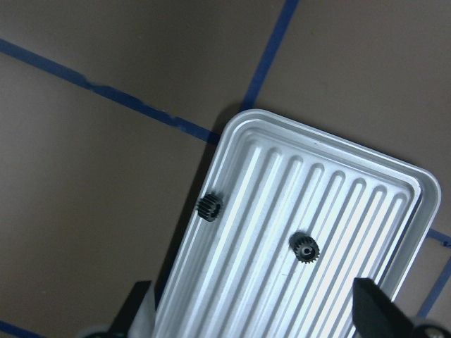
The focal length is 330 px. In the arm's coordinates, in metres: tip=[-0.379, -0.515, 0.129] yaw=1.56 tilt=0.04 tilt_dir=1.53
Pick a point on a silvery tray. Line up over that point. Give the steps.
Silvery tray: at (330, 212)
Where the gripper would land: (234, 216)
Offset right in the picture: about 0.087 m
Offset up in the picture: about 0.001 m
Picture right, in the arm's axes = (cos(yaw), sin(yaw)) = (cos(1.56), sin(1.56)) = (0.011, 1.000)
Picture up, in the arm's axes = (-sin(yaw), cos(yaw)) = (-1.000, 0.011)
Move = offset right * picture right + offset up * picture up = 0.087 * (0.011, 1.000) + 0.001 * (-1.000, 0.011) = (0.000, 0.087) m
Target = tip + move = (-0.379, -0.515) + (0.000, 0.087) = (-0.379, -0.428) m
Length of the move = sqrt(0.000^2 + 0.087^2) = 0.087 m
Lined up before moving (within 0.02 m)? 0.087 >= 0.02, so no
